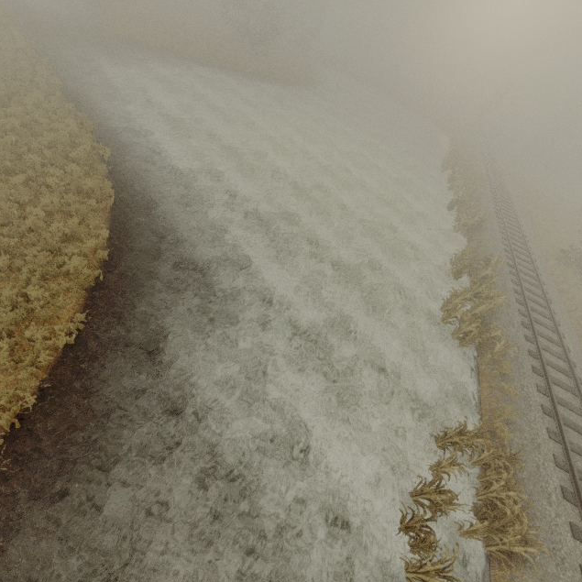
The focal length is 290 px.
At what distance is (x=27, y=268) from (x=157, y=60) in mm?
26835

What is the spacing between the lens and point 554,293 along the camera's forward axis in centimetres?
1849

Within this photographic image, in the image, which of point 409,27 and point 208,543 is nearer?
point 208,543

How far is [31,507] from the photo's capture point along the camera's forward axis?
5804mm

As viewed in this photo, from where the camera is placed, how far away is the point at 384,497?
8158 millimetres

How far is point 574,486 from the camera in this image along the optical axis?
9118 millimetres

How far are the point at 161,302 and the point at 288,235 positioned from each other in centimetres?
738

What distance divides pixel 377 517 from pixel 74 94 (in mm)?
25071

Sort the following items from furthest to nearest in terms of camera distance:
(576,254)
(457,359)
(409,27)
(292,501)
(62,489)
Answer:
(409,27), (576,254), (457,359), (292,501), (62,489)

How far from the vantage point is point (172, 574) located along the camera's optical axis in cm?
587

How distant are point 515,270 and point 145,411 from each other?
21.3m

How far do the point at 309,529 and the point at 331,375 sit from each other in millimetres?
4317

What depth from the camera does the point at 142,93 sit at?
68.0 feet

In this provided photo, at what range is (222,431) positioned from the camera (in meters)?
7.90

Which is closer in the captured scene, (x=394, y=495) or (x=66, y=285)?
(x=394, y=495)

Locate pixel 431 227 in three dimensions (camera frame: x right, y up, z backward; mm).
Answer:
(10200, 4597, -21331)

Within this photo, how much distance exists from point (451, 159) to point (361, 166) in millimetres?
14949

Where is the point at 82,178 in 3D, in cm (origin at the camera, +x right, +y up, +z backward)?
(-847, 457, -1190)

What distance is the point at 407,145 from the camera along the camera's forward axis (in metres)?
34.7

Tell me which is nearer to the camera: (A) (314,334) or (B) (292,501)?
(B) (292,501)

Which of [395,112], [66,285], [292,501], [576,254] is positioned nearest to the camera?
[292,501]
